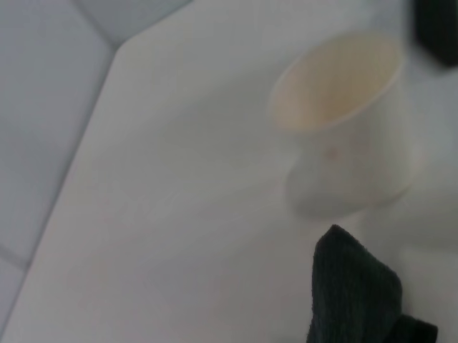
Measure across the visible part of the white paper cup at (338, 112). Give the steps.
Physical span ≈ 10.7 cm
Opposite edges: (333, 37), (347, 214)
Apparent span = √((347 - 333)² + (214 - 37)²) = 178 px
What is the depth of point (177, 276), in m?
0.318
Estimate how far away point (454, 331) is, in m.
0.203
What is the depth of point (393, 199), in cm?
26.3
